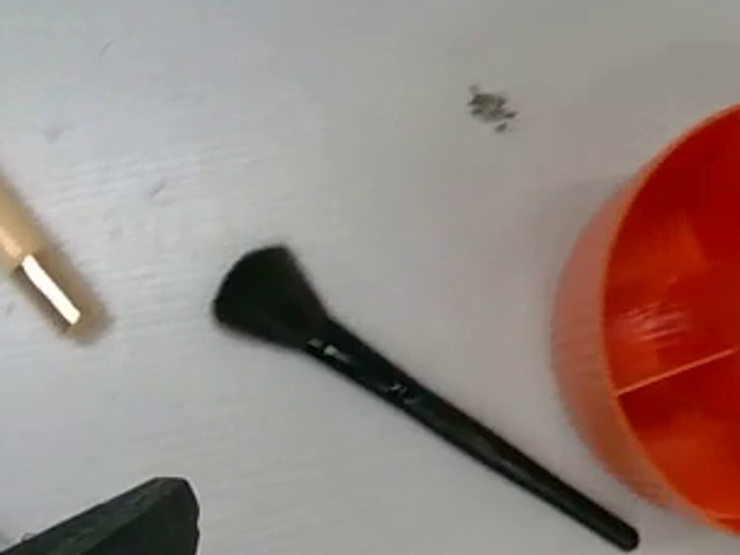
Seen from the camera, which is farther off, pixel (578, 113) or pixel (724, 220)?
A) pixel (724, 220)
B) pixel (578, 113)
B) pixel (578, 113)
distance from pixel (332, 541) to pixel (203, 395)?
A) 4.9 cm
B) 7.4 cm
B) 7.4 cm
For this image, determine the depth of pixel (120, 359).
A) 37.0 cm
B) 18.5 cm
A) 37.0 cm
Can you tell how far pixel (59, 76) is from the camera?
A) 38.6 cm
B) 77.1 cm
A) 38.6 cm
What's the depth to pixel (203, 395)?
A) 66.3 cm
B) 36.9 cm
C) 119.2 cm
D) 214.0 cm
B) 36.9 cm
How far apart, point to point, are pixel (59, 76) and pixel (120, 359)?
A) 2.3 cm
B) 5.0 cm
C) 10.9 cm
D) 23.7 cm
C) 10.9 cm
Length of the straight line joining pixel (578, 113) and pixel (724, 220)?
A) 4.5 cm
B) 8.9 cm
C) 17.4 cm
B) 8.9 cm
